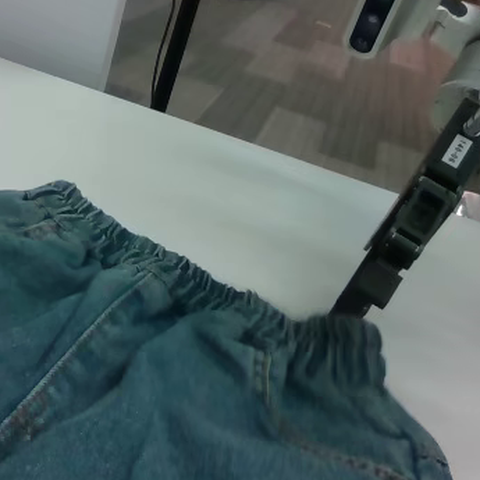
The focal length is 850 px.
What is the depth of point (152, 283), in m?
0.448
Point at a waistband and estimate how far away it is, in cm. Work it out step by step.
Location: (313, 344)
Opposite edges: (44, 211), (385, 370)
Span in the image = sqrt((385 - 44)**2 + (370 - 211)**2) = 376 px
Actual span ~ 20.6 cm
Distance = focal length * actual span / span in the image = 850 * 20.6 / 376 = 46.6 cm
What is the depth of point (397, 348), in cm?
51.1
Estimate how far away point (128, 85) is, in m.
2.805
